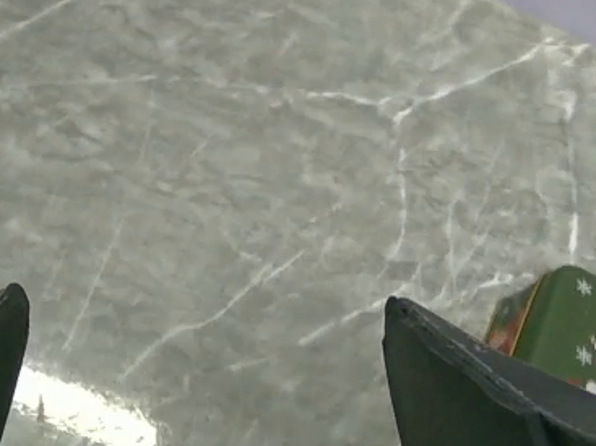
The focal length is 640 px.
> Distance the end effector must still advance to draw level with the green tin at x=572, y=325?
3.8 inches
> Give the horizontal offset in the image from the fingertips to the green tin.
right 7.3 inches
